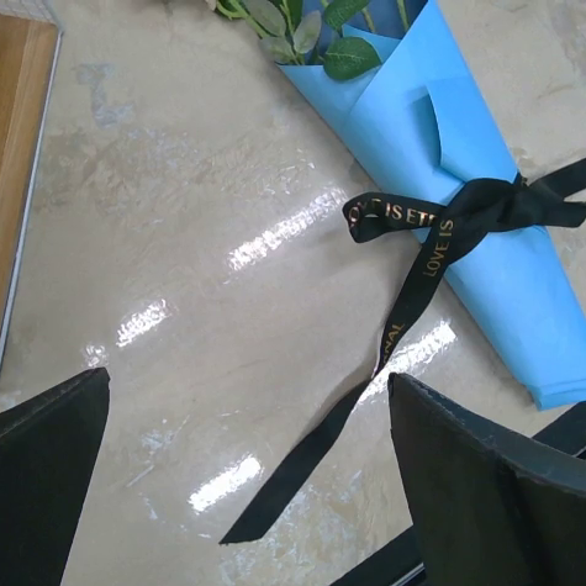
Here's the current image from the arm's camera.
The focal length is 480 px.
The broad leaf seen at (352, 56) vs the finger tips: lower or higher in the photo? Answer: higher
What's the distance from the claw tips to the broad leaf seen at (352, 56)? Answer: 10.7 inches
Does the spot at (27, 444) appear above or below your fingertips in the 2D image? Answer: below
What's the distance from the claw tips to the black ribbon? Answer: 10.4 inches
